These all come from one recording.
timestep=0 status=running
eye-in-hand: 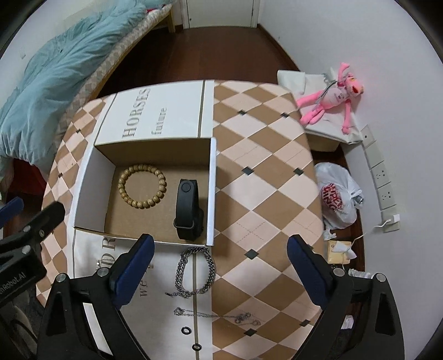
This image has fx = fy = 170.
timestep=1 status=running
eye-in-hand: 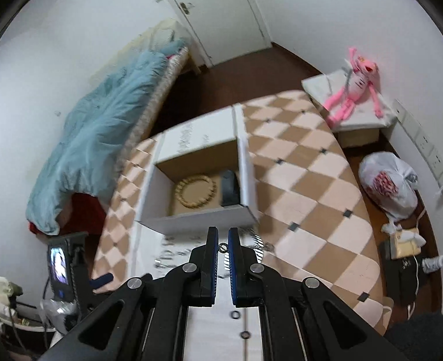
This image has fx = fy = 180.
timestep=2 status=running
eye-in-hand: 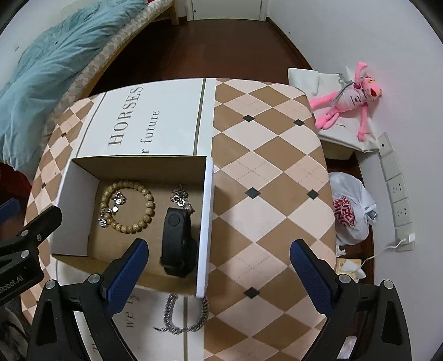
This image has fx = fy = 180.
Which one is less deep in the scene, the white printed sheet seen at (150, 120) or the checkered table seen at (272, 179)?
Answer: The checkered table.
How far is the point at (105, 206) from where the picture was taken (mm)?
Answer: 202 mm.
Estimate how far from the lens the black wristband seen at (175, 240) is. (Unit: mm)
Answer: 146 mm.
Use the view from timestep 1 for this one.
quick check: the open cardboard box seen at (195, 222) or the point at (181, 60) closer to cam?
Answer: The open cardboard box seen at (195, 222).
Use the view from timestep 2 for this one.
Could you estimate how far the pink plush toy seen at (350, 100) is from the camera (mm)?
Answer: 521 mm.
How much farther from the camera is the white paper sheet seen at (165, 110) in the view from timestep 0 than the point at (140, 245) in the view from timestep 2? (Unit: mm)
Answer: 201 mm.
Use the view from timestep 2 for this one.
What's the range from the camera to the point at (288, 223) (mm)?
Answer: 203 mm.
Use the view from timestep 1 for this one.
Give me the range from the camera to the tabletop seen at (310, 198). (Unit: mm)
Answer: 241 mm.
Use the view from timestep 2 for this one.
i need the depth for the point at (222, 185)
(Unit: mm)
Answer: 222 mm.
